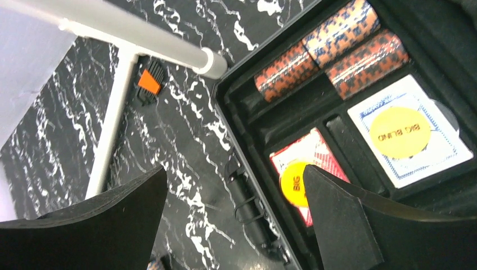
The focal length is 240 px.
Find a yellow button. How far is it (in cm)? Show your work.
Pixel: (400, 130)
Endpoints: (391, 108), (410, 156)
Apparent size = √((410 − 391)² + (156 − 108)²) = 52 px
Actual size ≈ 4.6 cm
Distance = focal length × actual size / apparent size = 240 × 4.6 / 52 = 21.2 cm
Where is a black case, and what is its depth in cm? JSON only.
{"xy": [431, 25], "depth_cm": 19.5}
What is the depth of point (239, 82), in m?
0.308
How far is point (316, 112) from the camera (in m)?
0.287
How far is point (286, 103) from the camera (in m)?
0.295
